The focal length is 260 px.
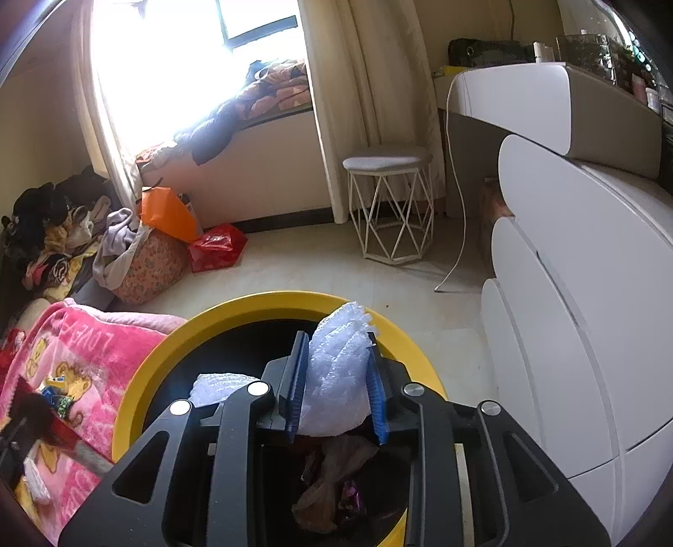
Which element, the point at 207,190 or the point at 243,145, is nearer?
the point at 243,145

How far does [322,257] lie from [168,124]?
5.706 feet

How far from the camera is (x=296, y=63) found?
37.03 inches

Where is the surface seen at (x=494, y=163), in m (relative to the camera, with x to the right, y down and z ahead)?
(0.753, -0.536, 0.971)

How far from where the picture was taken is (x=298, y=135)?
3.759ft

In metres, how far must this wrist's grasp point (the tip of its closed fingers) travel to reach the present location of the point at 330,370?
0.027

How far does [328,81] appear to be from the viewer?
0.807 m

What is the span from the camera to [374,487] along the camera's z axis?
0.809 ft

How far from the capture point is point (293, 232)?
147.7cm

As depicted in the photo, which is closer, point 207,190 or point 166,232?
point 166,232

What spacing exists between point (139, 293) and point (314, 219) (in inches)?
45.32

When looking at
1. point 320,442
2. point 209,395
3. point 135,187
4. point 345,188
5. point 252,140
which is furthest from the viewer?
point 135,187

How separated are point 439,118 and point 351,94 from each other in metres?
0.404

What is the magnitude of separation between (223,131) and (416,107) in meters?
0.954

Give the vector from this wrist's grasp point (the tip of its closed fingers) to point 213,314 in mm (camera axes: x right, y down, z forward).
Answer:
(-123, 1, 109)

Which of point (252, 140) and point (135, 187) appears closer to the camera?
point (252, 140)

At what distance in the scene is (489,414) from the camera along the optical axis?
0.062 metres

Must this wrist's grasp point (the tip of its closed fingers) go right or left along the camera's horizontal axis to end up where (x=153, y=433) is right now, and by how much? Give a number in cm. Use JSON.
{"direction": "left", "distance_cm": 5.1}

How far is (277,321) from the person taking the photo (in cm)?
24.2

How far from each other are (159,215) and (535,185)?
1593 millimetres

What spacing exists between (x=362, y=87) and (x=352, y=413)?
116.5 cm

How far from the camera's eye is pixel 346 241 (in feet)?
4.238

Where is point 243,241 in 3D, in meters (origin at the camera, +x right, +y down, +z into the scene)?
(-0.561, -0.214, 1.499)

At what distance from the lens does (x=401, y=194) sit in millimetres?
1017

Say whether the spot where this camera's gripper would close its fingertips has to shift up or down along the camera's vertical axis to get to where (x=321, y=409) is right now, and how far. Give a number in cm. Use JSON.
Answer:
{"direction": "down", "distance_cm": 1.8}

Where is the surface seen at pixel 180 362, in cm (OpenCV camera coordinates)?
(-15.3, 8.4, 21.2)

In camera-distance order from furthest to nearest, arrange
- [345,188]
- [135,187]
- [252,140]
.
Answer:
[135,187] → [252,140] → [345,188]
